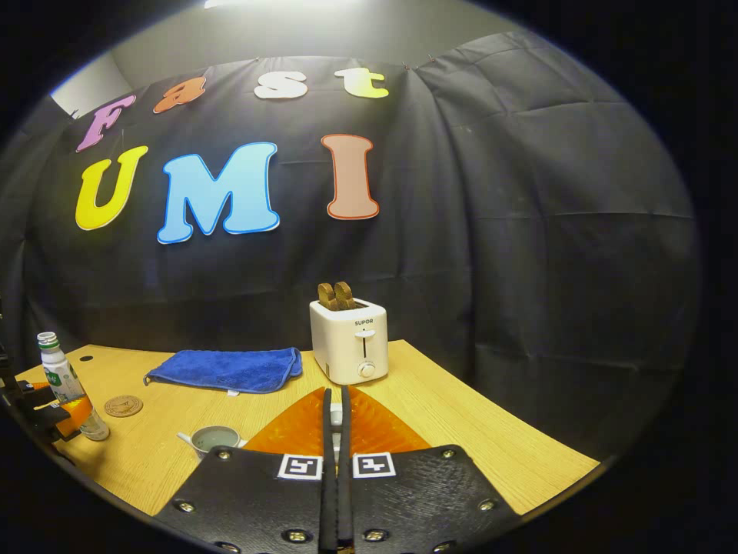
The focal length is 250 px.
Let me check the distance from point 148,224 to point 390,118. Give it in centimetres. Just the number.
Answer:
94.2
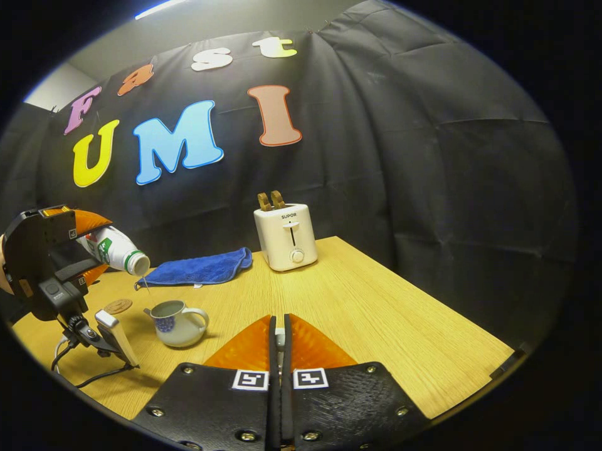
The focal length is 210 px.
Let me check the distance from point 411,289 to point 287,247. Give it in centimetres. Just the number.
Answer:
30.4
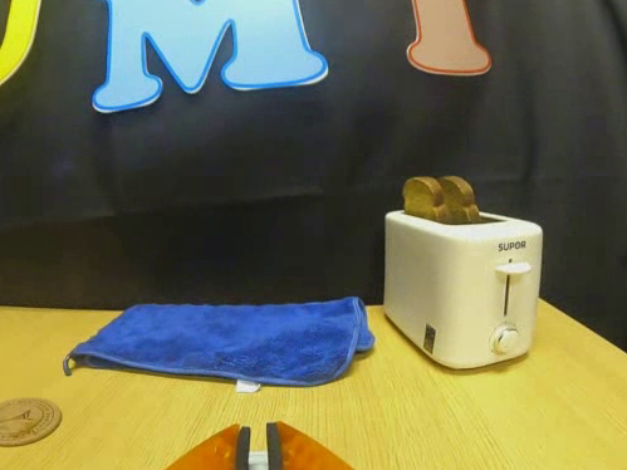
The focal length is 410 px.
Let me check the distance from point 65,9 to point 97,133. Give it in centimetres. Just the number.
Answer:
31.5
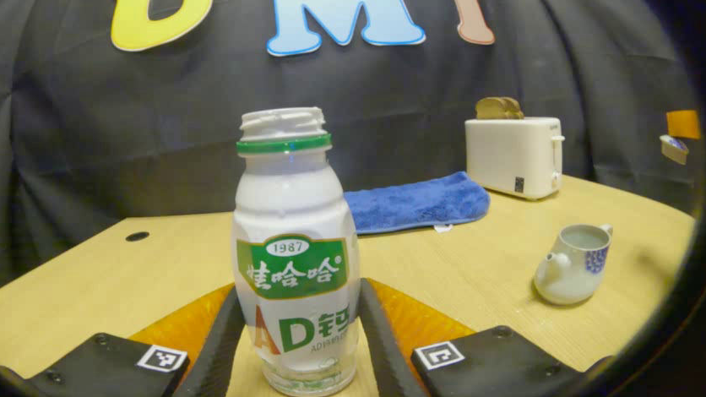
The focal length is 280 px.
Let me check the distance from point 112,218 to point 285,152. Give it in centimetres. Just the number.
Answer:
75.5
